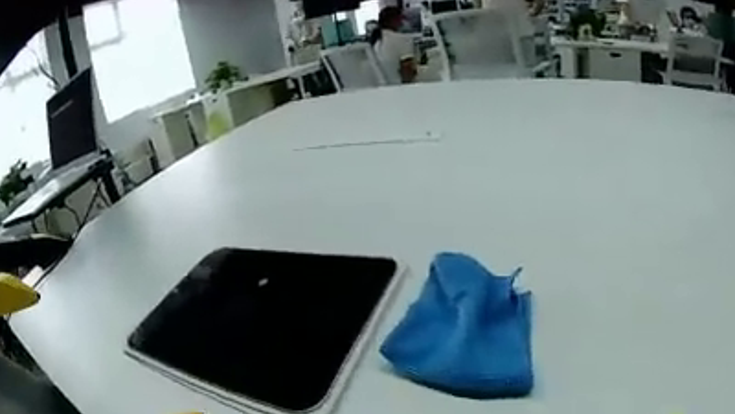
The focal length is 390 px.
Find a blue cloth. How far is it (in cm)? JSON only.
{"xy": [463, 328], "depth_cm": 22.7}
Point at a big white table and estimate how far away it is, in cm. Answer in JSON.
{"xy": [688, 284], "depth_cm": 24.7}
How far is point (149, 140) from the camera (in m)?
4.14
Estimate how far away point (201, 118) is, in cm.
401.6
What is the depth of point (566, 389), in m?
0.20
